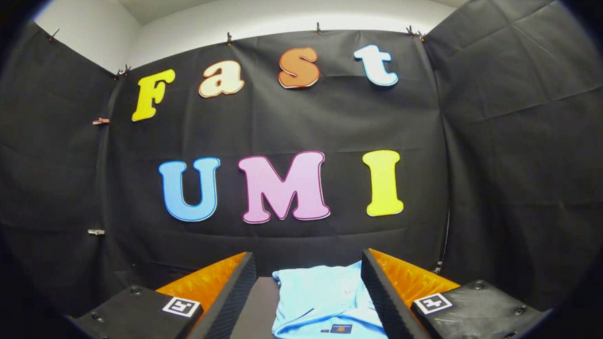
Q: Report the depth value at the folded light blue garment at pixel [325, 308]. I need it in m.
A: 0.311 m
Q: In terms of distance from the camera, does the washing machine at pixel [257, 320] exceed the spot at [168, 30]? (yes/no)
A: no
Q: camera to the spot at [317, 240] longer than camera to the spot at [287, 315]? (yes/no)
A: yes
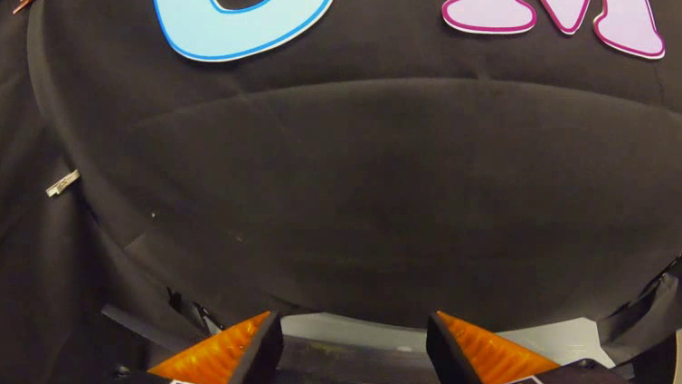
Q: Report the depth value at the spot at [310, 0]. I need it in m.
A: 0.282 m
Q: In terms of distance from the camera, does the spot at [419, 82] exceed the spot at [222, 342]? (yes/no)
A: yes
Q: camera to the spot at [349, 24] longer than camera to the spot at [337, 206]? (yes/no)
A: no
